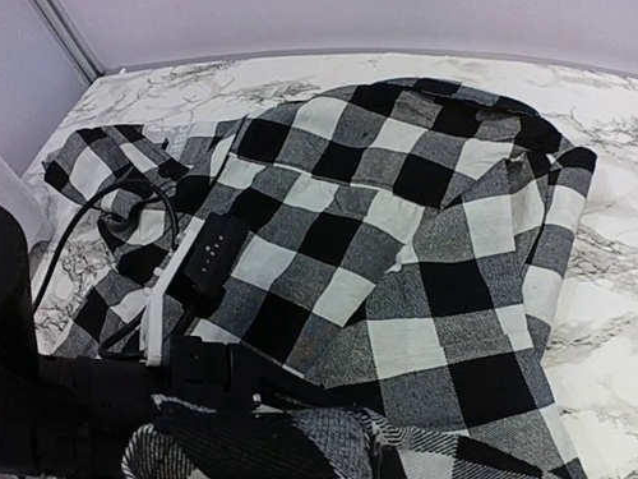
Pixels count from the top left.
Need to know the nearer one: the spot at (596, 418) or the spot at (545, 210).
spot at (596, 418)

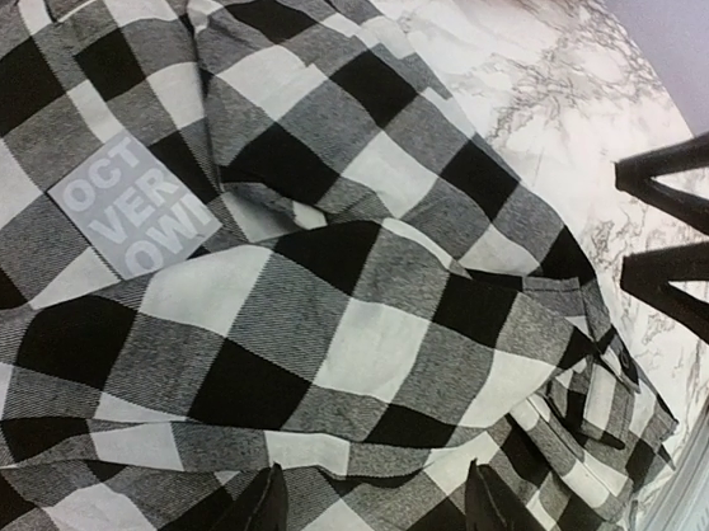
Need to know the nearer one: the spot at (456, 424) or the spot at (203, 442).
spot at (203, 442)

